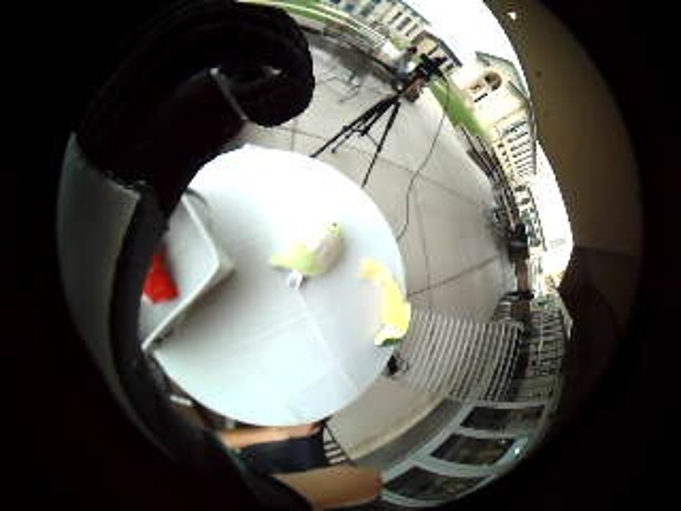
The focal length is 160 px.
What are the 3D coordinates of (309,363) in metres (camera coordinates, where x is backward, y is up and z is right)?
(-0.350, -0.301, -0.093)

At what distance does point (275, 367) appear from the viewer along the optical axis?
0.307m

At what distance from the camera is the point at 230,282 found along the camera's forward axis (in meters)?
0.303

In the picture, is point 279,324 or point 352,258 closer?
point 279,324

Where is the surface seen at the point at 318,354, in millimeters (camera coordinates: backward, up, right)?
(-366, -284, -72)

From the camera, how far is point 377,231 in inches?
21.17

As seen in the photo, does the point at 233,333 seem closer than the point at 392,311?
Yes

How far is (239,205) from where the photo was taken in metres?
0.336

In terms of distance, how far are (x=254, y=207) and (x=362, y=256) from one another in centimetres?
33.3

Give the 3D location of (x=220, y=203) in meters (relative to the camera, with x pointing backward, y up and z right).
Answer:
(-0.312, 0.101, -0.298)

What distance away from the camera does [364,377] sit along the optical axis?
40.9 cm

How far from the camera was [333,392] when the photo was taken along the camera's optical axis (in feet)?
1.158

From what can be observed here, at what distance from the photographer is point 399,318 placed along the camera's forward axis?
1.510 ft

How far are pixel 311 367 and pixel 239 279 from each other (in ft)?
0.931

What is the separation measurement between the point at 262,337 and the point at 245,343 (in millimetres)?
43

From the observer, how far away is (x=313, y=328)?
377 millimetres

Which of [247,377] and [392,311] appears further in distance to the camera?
[392,311]

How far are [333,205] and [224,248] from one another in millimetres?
312

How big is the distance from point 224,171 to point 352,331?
0.553 meters

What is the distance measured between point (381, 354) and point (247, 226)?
539 mm

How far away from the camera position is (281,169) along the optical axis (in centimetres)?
40.4
